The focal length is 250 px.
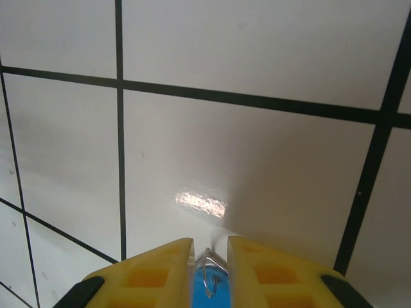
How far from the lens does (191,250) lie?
0.09 m

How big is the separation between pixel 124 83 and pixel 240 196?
0.07 m

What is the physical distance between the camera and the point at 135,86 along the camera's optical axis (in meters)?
0.11

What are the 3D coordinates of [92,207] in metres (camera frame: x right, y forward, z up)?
(-0.064, 0.143, -0.029)

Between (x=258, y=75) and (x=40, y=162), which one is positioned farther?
(x=40, y=162)

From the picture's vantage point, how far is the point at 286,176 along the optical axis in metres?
0.09

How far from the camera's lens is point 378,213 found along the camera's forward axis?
76mm

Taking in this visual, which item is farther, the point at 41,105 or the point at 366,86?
the point at 41,105

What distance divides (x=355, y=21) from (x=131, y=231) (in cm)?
12.7

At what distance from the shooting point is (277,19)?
7.6 cm

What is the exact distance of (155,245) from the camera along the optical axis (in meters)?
0.13

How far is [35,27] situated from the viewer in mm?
129

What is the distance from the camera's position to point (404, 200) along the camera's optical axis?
0.235 feet

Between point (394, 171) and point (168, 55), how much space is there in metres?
0.08

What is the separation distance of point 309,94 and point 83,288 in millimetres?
81

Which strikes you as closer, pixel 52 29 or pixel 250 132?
pixel 250 132

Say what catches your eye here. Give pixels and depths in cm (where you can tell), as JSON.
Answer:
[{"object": "blue key tag", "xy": [217, 301]}, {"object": "white tiles", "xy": [257, 167], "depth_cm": 9.0}]

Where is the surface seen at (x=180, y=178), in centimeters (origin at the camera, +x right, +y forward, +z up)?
(-1.0, 10.8, -0.9)
